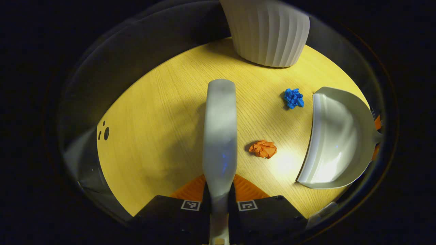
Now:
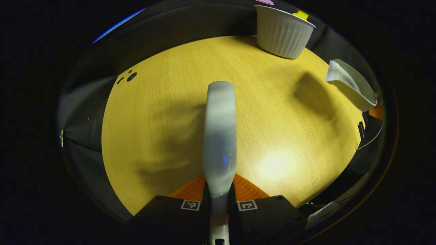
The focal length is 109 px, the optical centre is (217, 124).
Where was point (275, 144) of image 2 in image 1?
hidden
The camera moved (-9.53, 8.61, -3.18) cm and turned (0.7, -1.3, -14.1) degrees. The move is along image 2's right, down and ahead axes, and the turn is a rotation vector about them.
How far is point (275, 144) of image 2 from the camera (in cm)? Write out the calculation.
Match in image 1: hidden, so can't triangulate
Depth ≈ 17.8 cm
